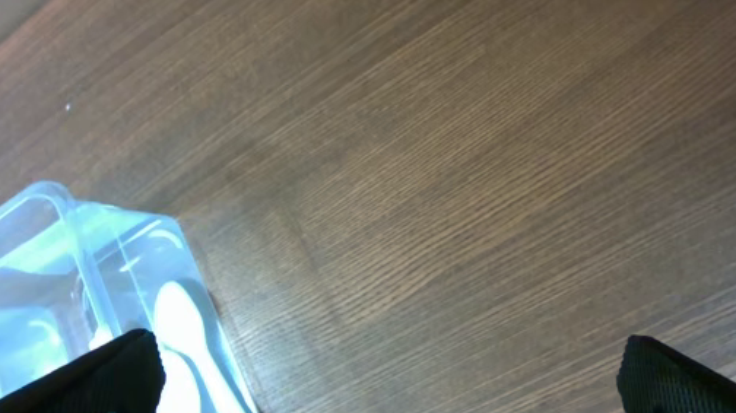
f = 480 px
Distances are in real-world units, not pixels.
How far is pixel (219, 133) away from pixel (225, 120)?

0.011 m.

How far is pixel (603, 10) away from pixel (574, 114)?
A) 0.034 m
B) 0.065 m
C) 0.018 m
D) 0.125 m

B) 0.065 m

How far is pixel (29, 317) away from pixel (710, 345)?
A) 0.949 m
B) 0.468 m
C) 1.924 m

B) 0.468 m

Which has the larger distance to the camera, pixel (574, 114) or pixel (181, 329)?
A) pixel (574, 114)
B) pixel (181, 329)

B) pixel (181, 329)

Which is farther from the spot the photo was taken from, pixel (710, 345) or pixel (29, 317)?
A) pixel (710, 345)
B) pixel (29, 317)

B) pixel (29, 317)

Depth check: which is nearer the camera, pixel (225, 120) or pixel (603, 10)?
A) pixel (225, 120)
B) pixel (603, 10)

B) pixel (603, 10)

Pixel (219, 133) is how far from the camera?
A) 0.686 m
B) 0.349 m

B) 0.349 m

